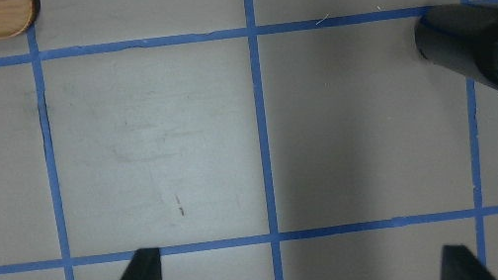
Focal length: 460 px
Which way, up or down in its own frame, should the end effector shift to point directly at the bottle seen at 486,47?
up
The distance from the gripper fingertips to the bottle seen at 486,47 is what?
0.275 meters
